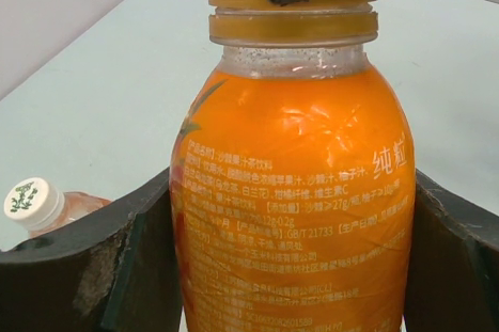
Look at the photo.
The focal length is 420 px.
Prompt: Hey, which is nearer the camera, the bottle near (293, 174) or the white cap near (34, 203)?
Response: Closer: the bottle

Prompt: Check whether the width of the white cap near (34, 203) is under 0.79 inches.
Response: No

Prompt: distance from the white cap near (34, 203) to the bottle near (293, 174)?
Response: It comes to 24.2 centimeters.

